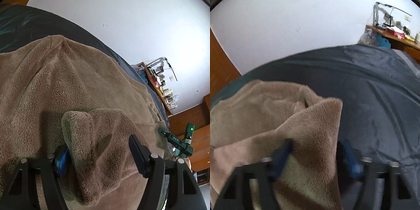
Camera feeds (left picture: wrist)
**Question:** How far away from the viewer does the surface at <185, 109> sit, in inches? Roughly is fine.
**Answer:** Looks like 118 inches.

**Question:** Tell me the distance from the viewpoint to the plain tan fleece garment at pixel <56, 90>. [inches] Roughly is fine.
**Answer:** About 5 inches from the camera.

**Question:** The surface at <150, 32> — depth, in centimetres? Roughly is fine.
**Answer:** It's about 115 centimetres away.

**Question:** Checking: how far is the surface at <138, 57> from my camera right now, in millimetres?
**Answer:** 1574 millimetres.

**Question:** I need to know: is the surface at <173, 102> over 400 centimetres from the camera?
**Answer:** nope

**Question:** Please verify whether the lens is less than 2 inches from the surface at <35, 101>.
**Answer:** nope

